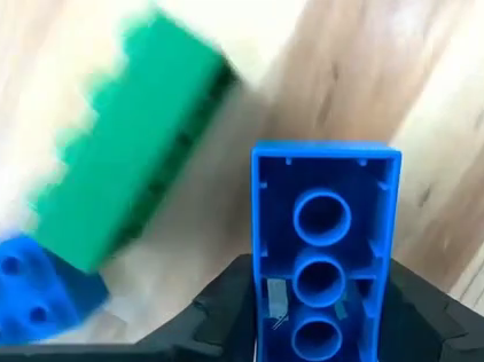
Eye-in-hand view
To set a cup at the far right of the pair in the image, next to which object should it go, the blue block near (324, 183) or the green block near (155, 107)? Answer: The blue block.
Someone directly in front of the camera, looking back at it, wants to face the green block near (155, 107). Should they turn left or right? Answer: Right.
